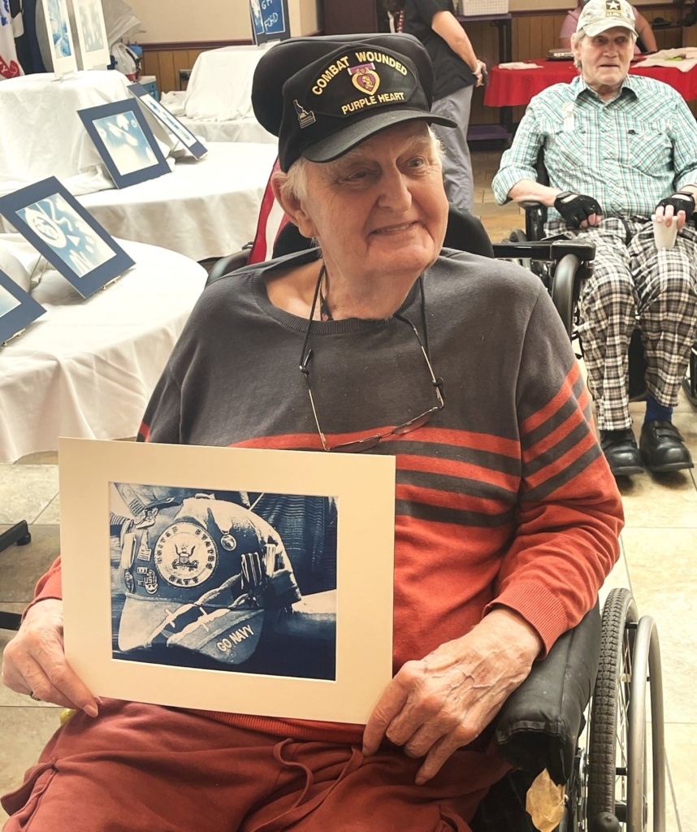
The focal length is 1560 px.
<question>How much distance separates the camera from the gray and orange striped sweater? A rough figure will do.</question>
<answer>Approximately 1.9 m.</answer>
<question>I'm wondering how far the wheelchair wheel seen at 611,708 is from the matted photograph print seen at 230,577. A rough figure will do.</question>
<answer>Approximately 0.5 m.</answer>
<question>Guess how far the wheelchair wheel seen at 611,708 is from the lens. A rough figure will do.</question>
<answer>Approximately 1.8 m.</answer>
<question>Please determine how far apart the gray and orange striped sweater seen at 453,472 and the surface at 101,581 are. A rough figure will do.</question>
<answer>Approximately 0.4 m.</answer>
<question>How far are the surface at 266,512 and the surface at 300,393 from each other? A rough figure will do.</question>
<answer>Approximately 0.3 m.</answer>
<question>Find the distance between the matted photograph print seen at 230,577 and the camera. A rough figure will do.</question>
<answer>Approximately 1.7 m.</answer>
